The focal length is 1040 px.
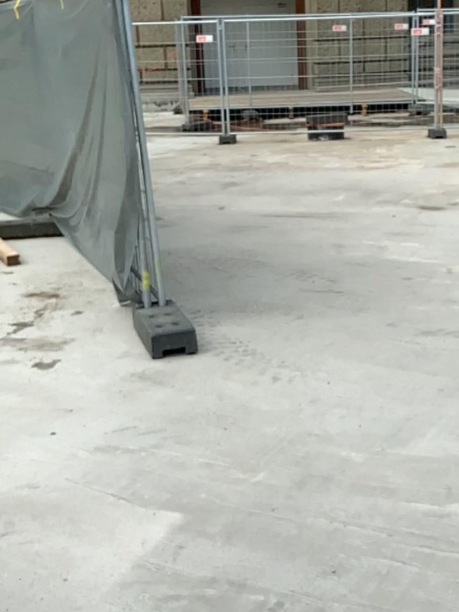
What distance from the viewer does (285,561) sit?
332cm

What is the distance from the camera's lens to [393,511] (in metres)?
3.61

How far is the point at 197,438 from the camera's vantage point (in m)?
4.36

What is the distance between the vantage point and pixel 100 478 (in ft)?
13.2

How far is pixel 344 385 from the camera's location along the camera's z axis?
193 inches

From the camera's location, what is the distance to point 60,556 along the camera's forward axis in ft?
11.3
